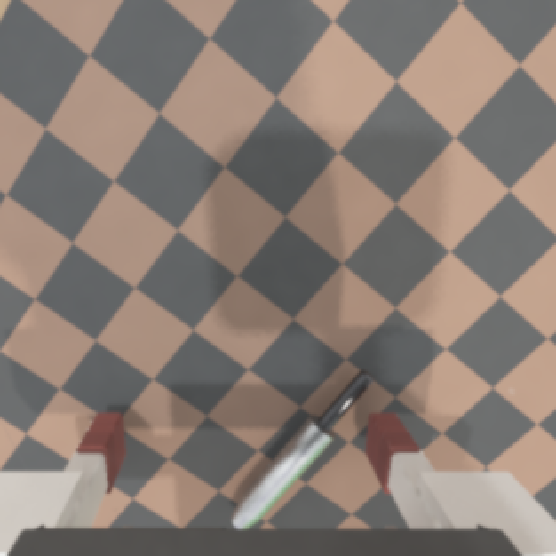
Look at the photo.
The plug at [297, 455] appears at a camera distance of 10.1 centimetres.
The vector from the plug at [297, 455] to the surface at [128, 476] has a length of 4.8 centimetres.
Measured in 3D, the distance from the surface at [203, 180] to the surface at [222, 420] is 6.2 centimetres.
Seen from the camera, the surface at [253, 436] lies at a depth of 10.7 centimetres.
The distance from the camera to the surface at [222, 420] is 10.4 centimetres.
